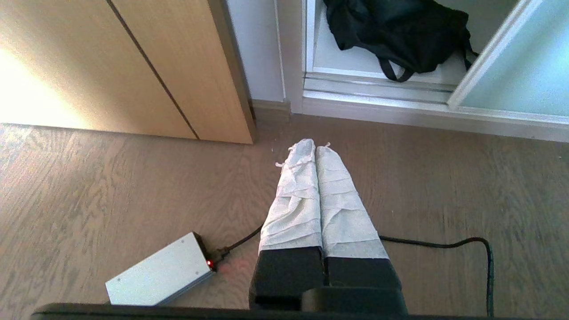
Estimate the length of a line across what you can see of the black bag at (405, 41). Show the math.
Physical span ≈ 38.4 cm
Edges: (335, 41), (469, 41)
Span in pixels = 469 − 335 = 134 px
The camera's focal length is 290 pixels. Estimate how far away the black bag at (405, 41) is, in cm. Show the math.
Distance from the camera = focal length × physical span / span in pixels = 290 × 38.4 / 134 = 83.1 cm
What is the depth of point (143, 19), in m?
0.45
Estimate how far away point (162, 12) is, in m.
0.43
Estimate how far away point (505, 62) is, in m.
0.60
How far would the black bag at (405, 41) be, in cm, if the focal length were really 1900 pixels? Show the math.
Distance from the camera = focal length × physical span / span in pixels = 1900 × 38.4 / 134 = 544.5 cm
